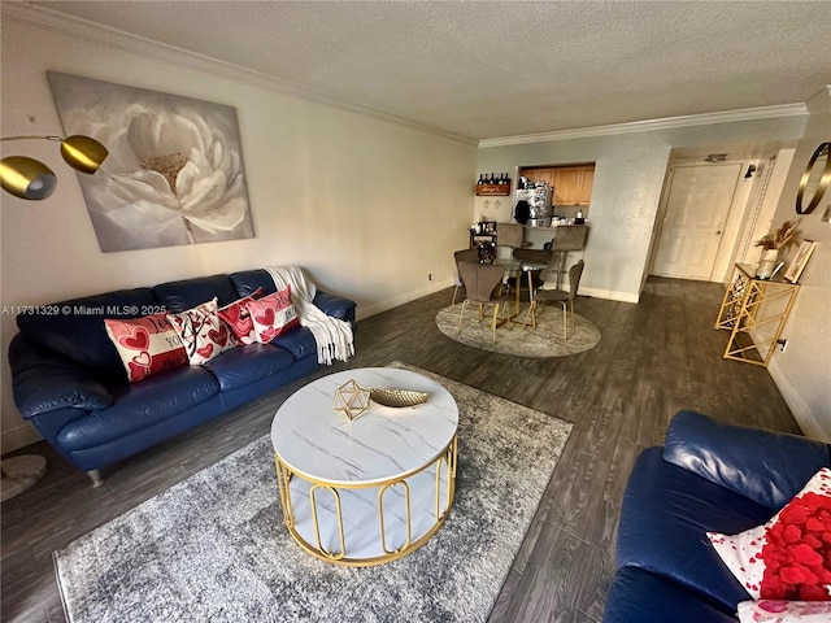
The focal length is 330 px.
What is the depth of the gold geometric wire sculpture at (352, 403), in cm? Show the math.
Endpoints: (336, 389), (368, 410)
True size ≈ 20.1 cm
Apparent size = √((368 - 336)² + (410 - 389)²) = 38 px
Depth = focal length × true size / apparent size = 330 × 20.1 / 38 = 174.6 cm
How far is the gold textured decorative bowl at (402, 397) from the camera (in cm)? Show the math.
Endpoints: (369, 396), (427, 400)
True size ≈ 30.8 cm
Apparent size = √((427 - 369)² + (400 - 396)²) = 58 px
Depth = focal length × true size / apparent size = 330 × 30.8 / 58 = 175.2 cm
